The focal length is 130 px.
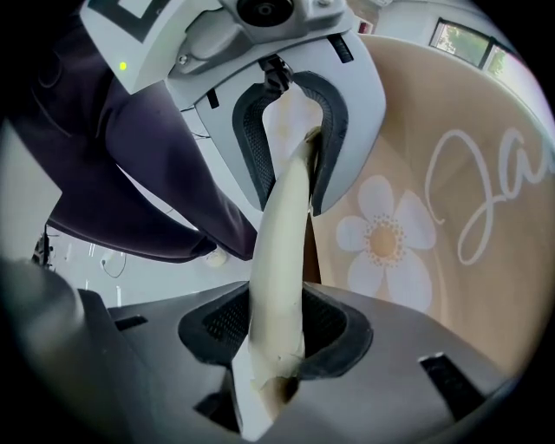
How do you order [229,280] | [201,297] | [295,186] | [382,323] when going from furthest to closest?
[229,280] > [295,186] > [201,297] > [382,323]

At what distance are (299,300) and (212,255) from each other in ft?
2.219

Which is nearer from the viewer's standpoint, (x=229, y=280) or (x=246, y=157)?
(x=246, y=157)

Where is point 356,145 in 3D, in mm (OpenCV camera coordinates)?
(43, -41, 59)

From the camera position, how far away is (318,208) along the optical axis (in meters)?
0.098

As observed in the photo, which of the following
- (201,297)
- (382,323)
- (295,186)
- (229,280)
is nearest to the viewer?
(382,323)

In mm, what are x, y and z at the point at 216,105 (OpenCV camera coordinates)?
(-37, -69, 59)

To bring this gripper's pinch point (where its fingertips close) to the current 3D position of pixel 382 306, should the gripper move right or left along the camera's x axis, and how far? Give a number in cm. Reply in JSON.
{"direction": "right", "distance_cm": 6.4}

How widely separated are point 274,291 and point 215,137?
0.357ft

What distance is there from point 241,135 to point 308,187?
0.062 metres

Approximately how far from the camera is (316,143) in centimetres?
9.9

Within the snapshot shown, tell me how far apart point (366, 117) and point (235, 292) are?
0.125m

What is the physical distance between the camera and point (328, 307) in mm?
66

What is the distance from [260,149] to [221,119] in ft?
0.112

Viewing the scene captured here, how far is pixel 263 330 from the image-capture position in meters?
0.067

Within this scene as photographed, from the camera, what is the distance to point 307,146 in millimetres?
106

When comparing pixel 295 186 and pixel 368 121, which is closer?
pixel 368 121

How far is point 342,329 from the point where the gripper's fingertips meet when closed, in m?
0.069

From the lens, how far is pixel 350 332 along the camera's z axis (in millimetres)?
41

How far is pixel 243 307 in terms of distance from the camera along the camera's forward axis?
78mm

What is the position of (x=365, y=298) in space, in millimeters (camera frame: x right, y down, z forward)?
(54, 49, 64)

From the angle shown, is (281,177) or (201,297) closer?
(201,297)

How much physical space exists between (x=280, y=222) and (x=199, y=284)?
2.611 feet

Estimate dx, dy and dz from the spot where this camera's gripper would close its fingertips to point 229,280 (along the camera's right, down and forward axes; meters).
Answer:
(-0.258, 0.276, 0.537)

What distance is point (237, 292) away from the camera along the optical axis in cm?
7.7

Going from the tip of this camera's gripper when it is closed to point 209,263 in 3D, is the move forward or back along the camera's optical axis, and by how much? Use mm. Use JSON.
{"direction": "forward", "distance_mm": 534}

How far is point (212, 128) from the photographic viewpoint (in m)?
0.070
